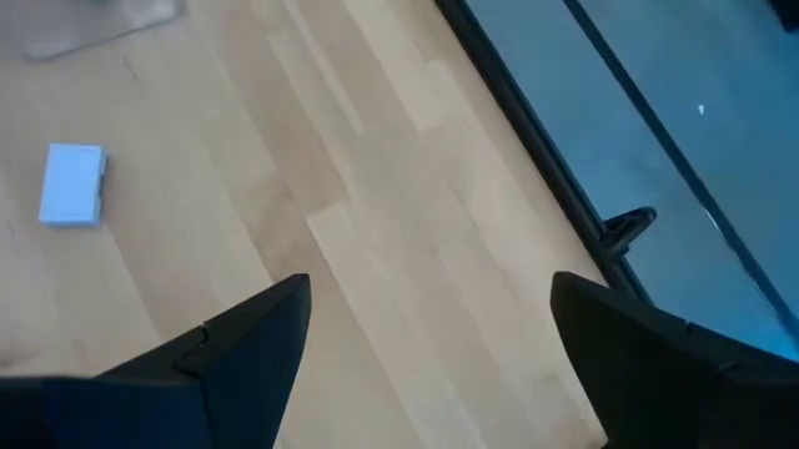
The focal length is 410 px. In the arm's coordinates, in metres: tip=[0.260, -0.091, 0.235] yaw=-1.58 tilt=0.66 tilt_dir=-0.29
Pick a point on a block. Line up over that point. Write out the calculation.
Block: pixel (70, 207)
Spot straight below the gripper: (347, 322)
Gap right in the image ≈ -0.215 m
Gap up in the image ≈ 0.082 m
Image right, in the arm's axes = (cos(yaw), sin(yaw)) = (cos(-1.58), sin(-1.58)) = (-0.009, -1.000)
Image up, in the arm's axes = (-sin(yaw), cos(yaw)) = (1.000, -0.009)
Move = gap right · image right + gap up · image up = -0.215 · (-0.009, -1.000) + 0.082 · (1.000, -0.009) = (0.084, 0.214) m
Goal = tip + move = (0.260, -0.091) + (0.084, 0.214) = (0.344, 0.123) m
Distance to move = √(0.084² + 0.214²) = 0.230 m
Lined up already (within 0.02 m)? 0.230 ≥ 0.02, so no
